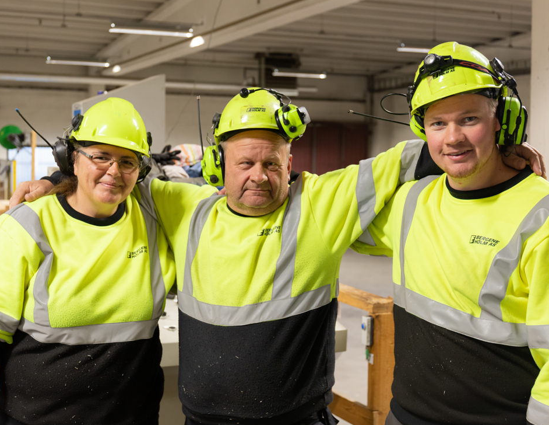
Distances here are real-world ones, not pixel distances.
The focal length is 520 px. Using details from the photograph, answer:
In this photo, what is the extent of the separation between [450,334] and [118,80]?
12786mm

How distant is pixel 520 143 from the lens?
60.9 inches

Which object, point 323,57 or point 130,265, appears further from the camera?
point 323,57

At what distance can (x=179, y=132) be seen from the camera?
15.4m

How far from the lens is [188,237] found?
195 centimetres

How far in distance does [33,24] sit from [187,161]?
24.9 ft

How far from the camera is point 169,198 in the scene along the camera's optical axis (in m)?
2.09

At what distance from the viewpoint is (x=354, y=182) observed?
1.88 m

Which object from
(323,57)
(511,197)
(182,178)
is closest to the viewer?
(511,197)

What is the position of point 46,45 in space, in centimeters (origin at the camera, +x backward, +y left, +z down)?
(-1248, 552, -403)

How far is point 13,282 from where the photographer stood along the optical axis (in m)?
1.70

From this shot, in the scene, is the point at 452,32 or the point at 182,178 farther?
the point at 452,32

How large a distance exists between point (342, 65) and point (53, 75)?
8000 mm

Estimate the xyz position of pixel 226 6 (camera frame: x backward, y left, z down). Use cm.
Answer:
(-828, 77, -330)

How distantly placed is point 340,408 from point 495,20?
9571 millimetres

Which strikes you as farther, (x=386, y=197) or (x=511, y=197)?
(x=386, y=197)

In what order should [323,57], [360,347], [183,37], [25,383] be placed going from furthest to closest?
[323,57] → [183,37] → [360,347] → [25,383]

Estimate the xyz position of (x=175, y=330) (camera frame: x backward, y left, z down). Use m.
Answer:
(-2.64, 0.51, 0.60)

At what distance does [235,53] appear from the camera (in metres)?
13.5

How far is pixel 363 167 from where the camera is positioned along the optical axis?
1.87 metres

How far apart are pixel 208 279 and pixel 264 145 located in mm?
525

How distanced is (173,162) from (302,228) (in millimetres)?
2052

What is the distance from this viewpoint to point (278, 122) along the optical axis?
1.87 m
